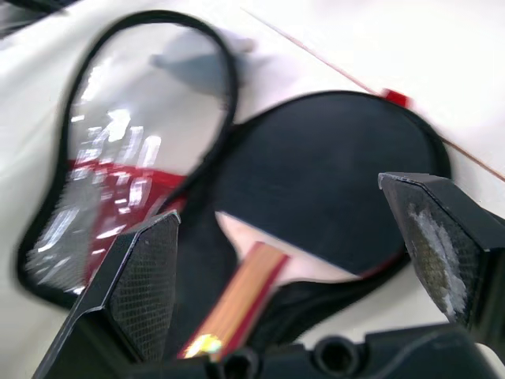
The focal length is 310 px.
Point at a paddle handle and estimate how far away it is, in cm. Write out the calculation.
Pixel: (229, 324)
Opposite edges: (220, 297), (255, 321)
Size in pixels = √((255 − 220)² + (321 − 297)²) = 42 px
Real size ≈ 2.6 cm
Depth = focal length × real size ÷ size in pixels = 310 × 2.6 ÷ 42 = 19.2 cm
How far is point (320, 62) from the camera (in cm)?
33.0
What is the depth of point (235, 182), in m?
0.245
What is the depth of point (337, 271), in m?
0.195
